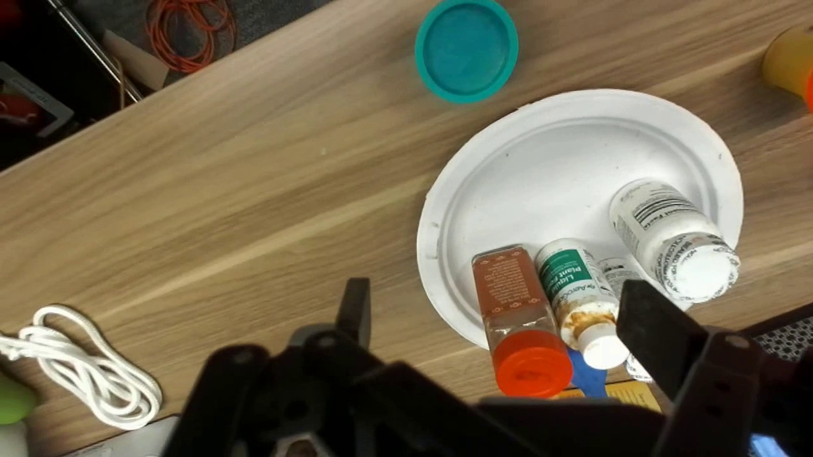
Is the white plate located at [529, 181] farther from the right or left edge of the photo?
Left
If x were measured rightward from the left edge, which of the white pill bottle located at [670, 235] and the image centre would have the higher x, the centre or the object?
The object
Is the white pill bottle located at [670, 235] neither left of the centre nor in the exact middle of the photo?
Yes
